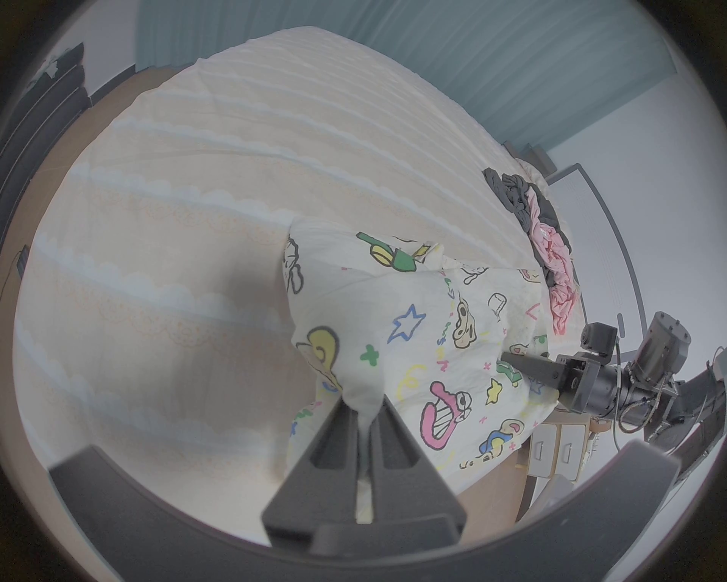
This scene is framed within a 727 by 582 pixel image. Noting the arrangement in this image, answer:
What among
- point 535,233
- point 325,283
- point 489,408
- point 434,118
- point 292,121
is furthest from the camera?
point 535,233

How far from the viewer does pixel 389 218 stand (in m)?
0.192

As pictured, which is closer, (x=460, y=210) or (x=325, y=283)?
(x=325, y=283)

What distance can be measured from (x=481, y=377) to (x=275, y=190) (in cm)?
22.1

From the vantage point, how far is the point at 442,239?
225mm

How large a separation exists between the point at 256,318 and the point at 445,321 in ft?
0.393

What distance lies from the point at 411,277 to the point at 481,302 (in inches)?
4.29

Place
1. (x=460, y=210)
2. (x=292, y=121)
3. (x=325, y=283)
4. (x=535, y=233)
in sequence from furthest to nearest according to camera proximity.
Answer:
(x=535, y=233) → (x=460, y=210) → (x=292, y=121) → (x=325, y=283)

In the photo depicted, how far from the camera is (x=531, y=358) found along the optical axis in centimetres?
15.3

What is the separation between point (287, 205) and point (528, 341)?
0.857 feet

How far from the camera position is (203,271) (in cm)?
10.5

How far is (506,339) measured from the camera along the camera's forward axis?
17.5 centimetres

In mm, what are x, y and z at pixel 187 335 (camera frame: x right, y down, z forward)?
(-103, 26, 91)

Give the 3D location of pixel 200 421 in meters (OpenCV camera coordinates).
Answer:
(-0.093, 0.074, 0.079)

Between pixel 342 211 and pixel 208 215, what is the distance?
109 millimetres

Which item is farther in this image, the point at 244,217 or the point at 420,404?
the point at 244,217

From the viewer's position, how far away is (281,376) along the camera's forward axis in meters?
0.109

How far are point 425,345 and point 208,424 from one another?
0.137 meters

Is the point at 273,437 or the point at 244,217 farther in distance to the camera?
the point at 244,217

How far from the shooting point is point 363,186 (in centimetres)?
18.9

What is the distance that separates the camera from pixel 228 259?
11.4cm

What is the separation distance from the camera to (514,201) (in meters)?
0.428

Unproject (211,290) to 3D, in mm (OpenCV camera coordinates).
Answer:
(-94, -1, 105)
